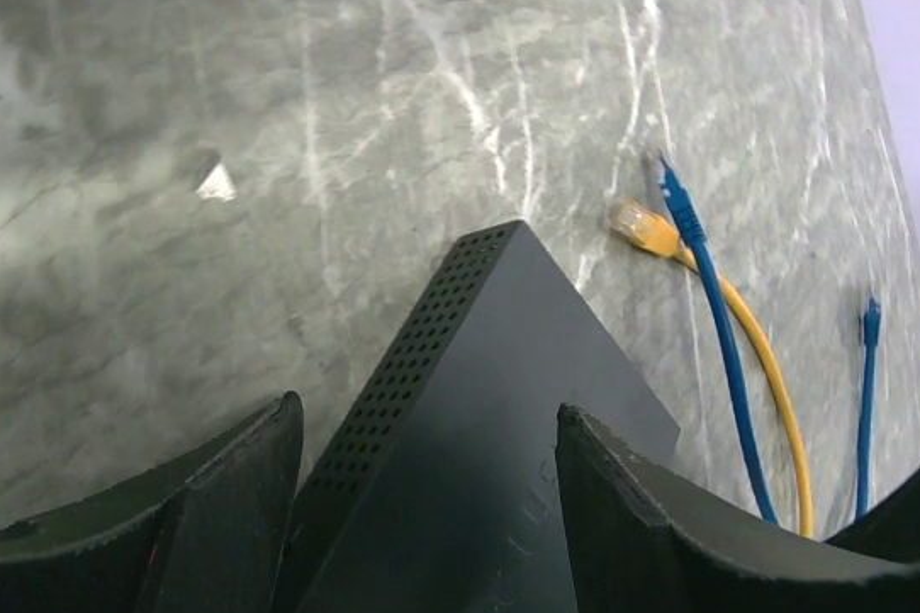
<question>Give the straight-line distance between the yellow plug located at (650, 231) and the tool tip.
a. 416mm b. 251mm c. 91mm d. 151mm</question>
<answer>d.</answer>
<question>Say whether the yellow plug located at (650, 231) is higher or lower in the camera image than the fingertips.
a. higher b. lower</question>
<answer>a.</answer>
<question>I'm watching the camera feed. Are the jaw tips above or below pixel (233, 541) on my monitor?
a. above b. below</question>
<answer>a.</answer>
